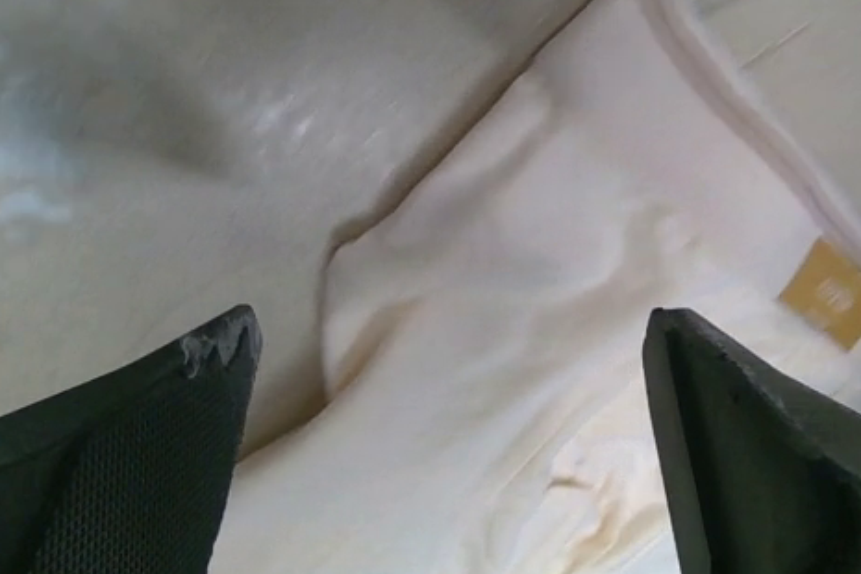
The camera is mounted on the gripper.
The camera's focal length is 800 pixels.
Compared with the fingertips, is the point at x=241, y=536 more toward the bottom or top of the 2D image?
The point at x=241, y=536 is closer to the bottom edge than the fingertips.
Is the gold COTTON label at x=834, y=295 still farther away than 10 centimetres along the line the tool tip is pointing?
No
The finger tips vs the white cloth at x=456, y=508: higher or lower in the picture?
In the picture, the finger tips appear higher than the white cloth at x=456, y=508.
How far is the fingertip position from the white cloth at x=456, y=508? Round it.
About 0.13 metres straight-line.
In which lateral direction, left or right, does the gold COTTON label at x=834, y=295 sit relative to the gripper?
Pretty sure it's right.
